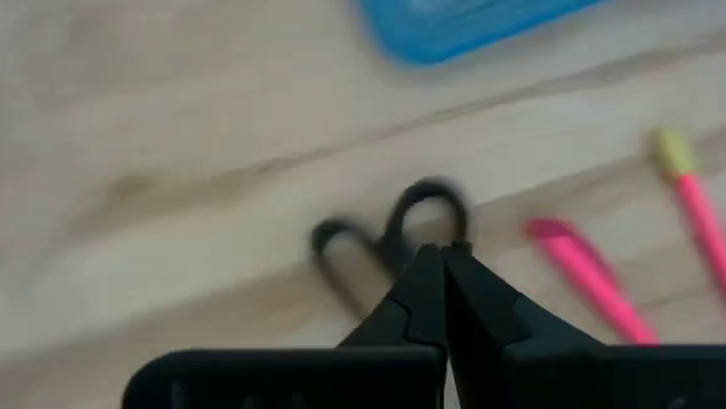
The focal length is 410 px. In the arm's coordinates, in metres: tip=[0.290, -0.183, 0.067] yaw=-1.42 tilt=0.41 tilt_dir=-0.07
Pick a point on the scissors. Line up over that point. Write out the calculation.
Scissors: pixel (392, 234)
Going straight down, the gripper lands at: (406, 236)
Error right in the image: about -0.006 m
Error up in the image: about 0.002 m
Image right, in the arm's axes = (cos(yaw), sin(yaw)) = (cos(-1.42), sin(-1.42)) = (0.150, -0.989)
Image up, in the arm's axes = (-sin(yaw), cos(yaw)) = (0.989, 0.150)
Move = error right * image right + error up * image up = -0.006 * (0.150, -0.989) + 0.002 * (0.989, 0.150) = (0.001, 0.006) m
Goal = tip + move = (0.290, -0.183) + (0.001, 0.006) = (0.291, -0.177) m
Length of the move = sqrt(0.001^2 + 0.006^2) = 0.006 m
Already lined up (within 0.02 m)? 0.006 < 0.02, so yes
